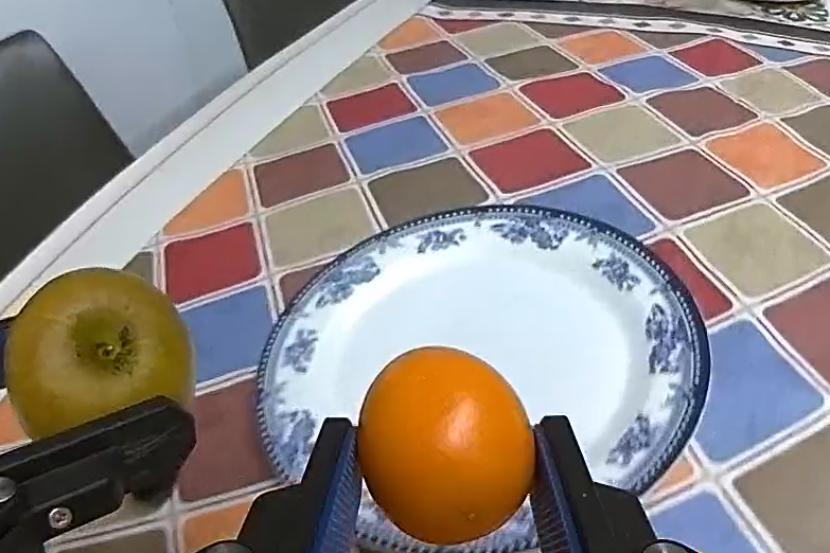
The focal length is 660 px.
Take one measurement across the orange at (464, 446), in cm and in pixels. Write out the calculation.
Physical size ≈ 3.0 cm
Opposite edges: (358, 446), (534, 446)
Apparent size = 534 - 358 = 176 px
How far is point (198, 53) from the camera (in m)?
1.167
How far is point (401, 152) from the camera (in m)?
0.486
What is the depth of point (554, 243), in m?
0.367
